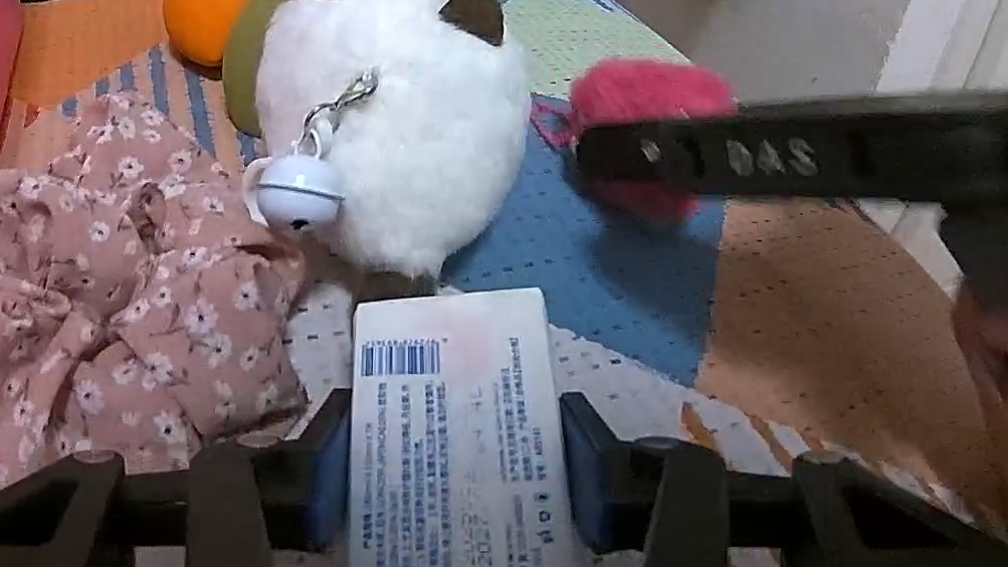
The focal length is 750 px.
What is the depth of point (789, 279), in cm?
23.0
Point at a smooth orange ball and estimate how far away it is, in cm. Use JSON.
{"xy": [207, 9], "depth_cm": 27.5}
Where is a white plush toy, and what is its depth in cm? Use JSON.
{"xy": [393, 125], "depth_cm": 17.4}
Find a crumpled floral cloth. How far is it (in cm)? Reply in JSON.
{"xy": [112, 296], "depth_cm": 15.3}
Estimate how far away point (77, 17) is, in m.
0.318
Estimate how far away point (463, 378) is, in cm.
14.5
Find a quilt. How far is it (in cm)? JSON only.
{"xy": [795, 265], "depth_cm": 23.7}
